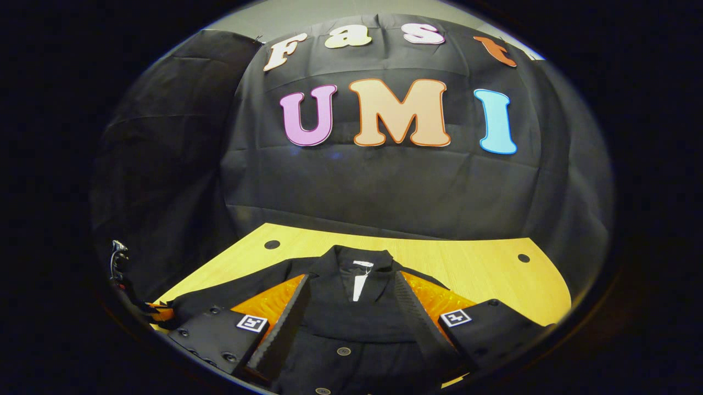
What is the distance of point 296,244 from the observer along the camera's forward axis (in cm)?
54.8

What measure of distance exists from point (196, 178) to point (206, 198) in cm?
15.2

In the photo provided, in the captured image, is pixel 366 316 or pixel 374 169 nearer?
pixel 366 316

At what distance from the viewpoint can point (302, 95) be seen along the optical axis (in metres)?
0.613

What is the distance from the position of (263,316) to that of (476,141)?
74.3 cm

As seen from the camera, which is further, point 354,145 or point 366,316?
point 354,145

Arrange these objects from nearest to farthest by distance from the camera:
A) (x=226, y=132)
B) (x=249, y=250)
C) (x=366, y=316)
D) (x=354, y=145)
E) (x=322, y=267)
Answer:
1. (x=366, y=316)
2. (x=322, y=267)
3. (x=249, y=250)
4. (x=354, y=145)
5. (x=226, y=132)

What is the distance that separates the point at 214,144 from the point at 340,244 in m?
0.897

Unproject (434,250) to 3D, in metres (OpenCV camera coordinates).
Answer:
(0.259, 0.122, 0.495)

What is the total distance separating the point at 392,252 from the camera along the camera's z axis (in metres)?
0.505

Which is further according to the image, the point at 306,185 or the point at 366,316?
the point at 306,185

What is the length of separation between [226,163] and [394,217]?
38.88 inches

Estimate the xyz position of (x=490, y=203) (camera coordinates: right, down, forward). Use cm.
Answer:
(53.9, -5.0, 53.3)

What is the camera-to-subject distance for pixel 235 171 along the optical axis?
2.854ft

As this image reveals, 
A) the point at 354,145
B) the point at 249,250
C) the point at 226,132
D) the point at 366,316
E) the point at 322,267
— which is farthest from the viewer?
the point at 226,132

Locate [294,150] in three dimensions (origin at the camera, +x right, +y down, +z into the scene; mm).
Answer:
(-235, -320, 726)

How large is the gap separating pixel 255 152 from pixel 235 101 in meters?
0.411

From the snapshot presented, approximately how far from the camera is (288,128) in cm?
69.3

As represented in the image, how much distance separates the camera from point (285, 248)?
1.728ft

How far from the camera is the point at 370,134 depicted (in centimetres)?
61.2

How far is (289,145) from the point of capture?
72.2 centimetres

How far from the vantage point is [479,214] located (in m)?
0.564

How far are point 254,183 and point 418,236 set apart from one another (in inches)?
33.91
